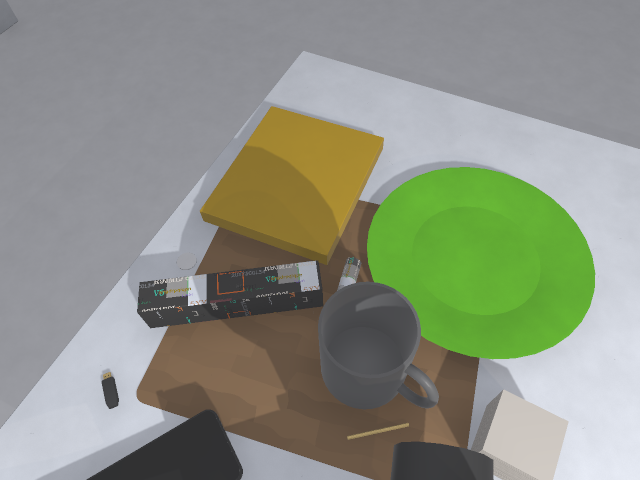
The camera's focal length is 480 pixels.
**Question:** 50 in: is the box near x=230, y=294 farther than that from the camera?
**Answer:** nope

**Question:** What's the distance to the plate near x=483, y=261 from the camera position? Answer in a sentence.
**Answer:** The distance from the camera to the plate near x=483, y=261 is 22.9 in.

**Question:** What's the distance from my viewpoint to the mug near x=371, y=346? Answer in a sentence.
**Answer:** In camera coordinates, the mug near x=371, y=346 has a depth of 20.8 in.

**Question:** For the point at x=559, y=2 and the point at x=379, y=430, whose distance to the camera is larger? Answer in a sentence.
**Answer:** In this photo, of the point at x=559, y=2 and the point at x=379, y=430, the more distant one is the point at x=559, y=2.

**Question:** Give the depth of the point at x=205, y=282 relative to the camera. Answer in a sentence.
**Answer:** The camera is separated from the point at x=205, y=282 by 20.8 in.

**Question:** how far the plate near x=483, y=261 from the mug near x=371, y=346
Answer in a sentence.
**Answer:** The real-world distance between the plate near x=483, y=261 and the mug near x=371, y=346 is approximately 6.9 in.

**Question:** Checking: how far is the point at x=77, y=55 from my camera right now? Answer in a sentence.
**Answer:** The point at x=77, y=55 sits 74.0 in from the camera.

